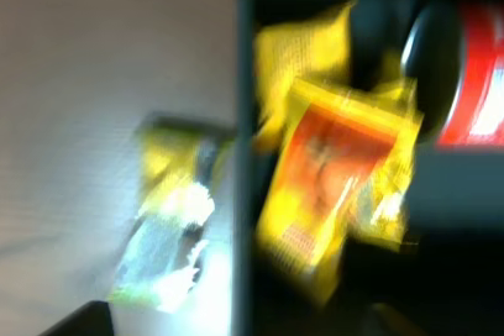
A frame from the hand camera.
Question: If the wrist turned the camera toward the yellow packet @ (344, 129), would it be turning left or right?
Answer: Right.

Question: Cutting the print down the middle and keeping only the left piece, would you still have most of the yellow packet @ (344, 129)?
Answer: No.

